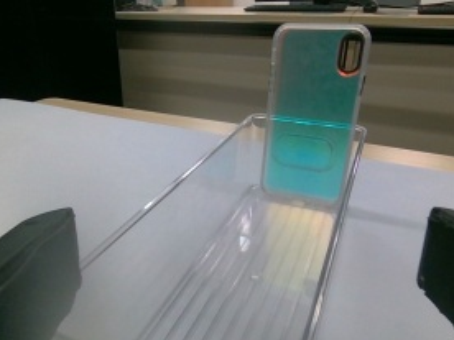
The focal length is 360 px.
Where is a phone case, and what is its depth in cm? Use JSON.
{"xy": [319, 51], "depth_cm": 27.6}
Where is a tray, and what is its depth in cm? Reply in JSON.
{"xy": [191, 321], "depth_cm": 21.8}
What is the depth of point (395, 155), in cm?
46.8
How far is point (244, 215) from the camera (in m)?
0.31
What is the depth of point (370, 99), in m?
1.41
